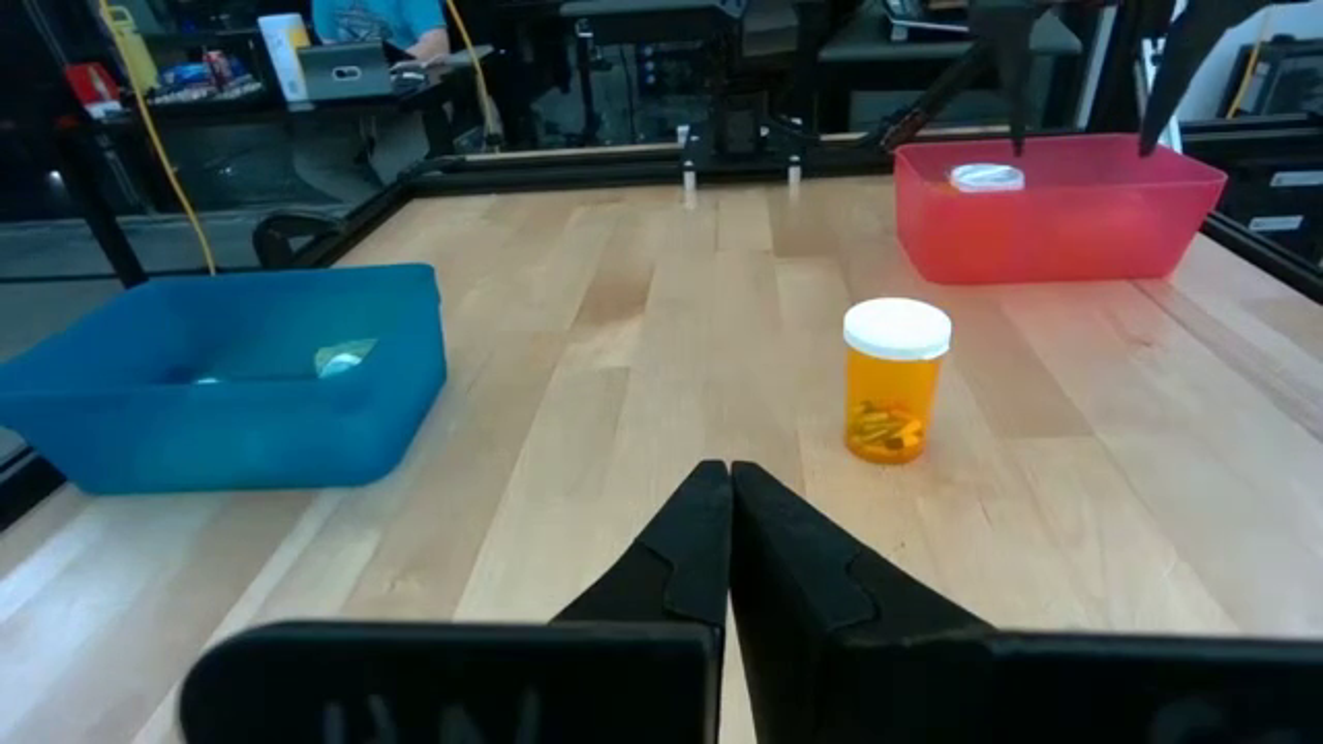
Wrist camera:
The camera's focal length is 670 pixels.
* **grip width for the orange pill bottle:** 3.8 centimeters.
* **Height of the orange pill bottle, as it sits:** 6.7 centimeters.
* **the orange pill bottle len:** 7.7 centimeters.
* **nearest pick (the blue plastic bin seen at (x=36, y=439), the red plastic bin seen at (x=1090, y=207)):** The blue plastic bin.
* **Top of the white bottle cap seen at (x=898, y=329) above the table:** 6.7 centimeters.
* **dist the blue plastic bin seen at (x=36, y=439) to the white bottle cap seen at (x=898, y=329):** 39.4 centimeters.
